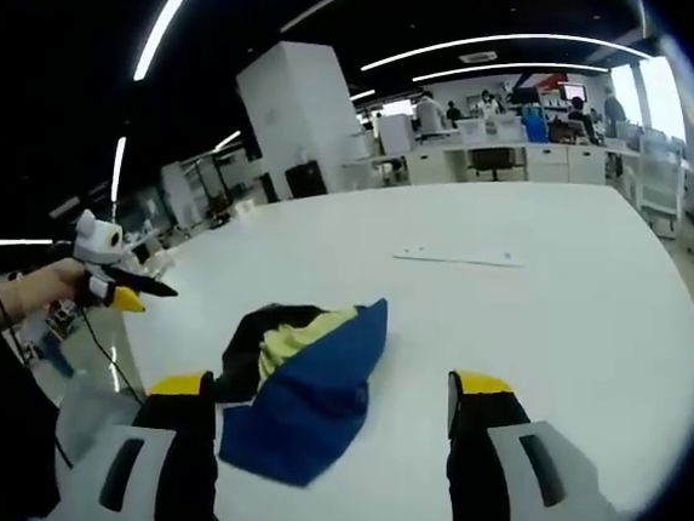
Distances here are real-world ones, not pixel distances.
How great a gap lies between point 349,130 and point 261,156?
4.252ft

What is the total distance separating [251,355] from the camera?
338 millimetres

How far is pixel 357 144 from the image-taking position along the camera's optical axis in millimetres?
2547

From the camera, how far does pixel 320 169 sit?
2880 millimetres

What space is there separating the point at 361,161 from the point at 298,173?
0.74 m

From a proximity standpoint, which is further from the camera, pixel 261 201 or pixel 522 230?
pixel 261 201

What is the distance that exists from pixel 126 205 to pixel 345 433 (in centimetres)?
653.2

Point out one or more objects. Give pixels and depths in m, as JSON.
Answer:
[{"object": "garment", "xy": [299, 377], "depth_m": 0.254}, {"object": "table", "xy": [529, 322], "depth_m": 0.288}, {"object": "pale strip", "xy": [457, 257], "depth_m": 0.493}]

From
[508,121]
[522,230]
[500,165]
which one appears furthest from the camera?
[500,165]

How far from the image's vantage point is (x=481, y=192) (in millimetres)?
795

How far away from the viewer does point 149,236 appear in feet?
14.67

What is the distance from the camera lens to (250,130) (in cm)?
313.4

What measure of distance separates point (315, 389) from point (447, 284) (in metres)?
0.30

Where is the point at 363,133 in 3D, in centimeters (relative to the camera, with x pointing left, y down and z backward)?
(-19.3, -132.9, -246.7)

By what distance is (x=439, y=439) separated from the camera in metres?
0.20

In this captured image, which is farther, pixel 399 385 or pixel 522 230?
pixel 522 230

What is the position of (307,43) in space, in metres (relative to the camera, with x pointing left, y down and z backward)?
(0.466, -2.878, -2.454)

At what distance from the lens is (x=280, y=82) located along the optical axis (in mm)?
2478
